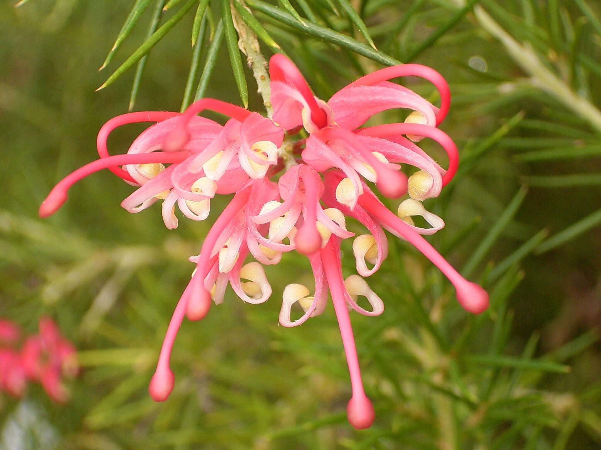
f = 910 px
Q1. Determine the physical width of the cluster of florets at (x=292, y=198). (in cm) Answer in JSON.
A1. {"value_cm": 4.0}

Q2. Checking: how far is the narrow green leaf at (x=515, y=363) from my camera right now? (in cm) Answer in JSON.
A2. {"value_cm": 12.9}

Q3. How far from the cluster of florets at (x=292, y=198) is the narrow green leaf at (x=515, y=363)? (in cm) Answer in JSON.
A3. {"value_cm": 5.8}

